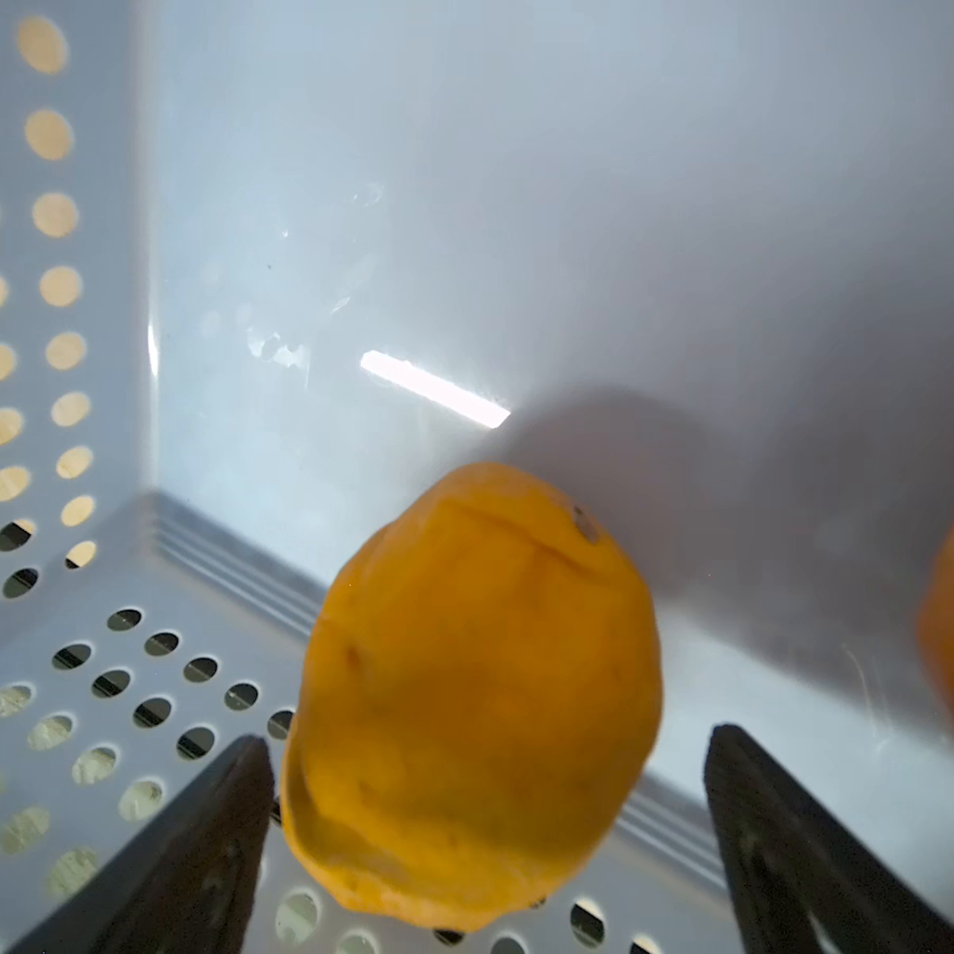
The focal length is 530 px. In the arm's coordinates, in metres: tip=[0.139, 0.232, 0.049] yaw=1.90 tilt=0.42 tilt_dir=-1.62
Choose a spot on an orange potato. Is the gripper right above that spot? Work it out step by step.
Orange potato: at (470, 700)
Going straight down, the gripper lands at: (492, 764)
Error right in the picture ≈ 0.000 m
Error up in the picture ≈ 0.021 m
Picture right, in the arm's axes = (cos(yaw), sin(yaw)) = (cos(1.90), sin(1.90)) = (-0.323, 0.946)
Picture up, in the arm's axes = (-sin(yaw), cos(yaw)) = (-0.946, -0.323)
Move = error right · picture right + error up · picture up = 0.000 · (-0.323, 0.946) + 0.021 · (-0.946, -0.323) = (-0.020, -0.007) m
Target = tip + move = (0.139, 0.232) + (-0.020, -0.007) = (0.119, 0.225) m
Distance to move = √((-0.020)² + (-0.007)²) = 0.021 m
Lined up (within 0.02 m)? 0.021 ≥ 0.02, so no
